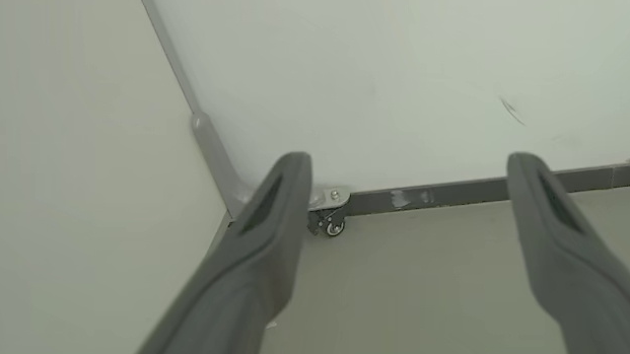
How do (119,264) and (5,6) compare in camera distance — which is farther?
(119,264)

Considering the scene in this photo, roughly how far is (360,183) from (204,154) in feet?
0.828

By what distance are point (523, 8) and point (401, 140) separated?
0.283 metres

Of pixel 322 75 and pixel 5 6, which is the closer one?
pixel 5 6

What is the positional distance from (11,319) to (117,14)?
360 millimetres

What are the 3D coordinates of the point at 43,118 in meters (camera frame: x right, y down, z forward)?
(-0.269, -0.061, 0.551)

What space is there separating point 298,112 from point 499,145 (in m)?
0.323

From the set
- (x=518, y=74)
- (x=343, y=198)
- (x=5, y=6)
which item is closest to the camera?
(x=5, y=6)

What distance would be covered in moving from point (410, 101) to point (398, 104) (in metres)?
0.020

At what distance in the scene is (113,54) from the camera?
653mm

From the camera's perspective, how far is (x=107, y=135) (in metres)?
0.637

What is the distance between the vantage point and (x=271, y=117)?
0.809m

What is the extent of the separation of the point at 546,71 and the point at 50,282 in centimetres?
64.3

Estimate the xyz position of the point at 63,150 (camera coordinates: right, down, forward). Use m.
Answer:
(-0.258, -0.030, 0.576)

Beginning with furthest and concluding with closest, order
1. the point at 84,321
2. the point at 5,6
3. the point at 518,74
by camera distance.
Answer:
the point at 518,74
the point at 84,321
the point at 5,6

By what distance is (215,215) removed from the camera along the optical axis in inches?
33.22

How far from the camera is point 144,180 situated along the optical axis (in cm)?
69.4

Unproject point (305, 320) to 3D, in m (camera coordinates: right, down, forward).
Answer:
(-0.009, 0.200, 0.758)

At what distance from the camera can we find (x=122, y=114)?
0.661 metres

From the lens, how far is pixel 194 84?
79.9cm

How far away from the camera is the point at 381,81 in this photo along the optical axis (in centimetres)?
73.2

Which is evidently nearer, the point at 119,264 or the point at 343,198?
the point at 119,264

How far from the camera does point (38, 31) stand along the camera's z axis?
55.0 cm
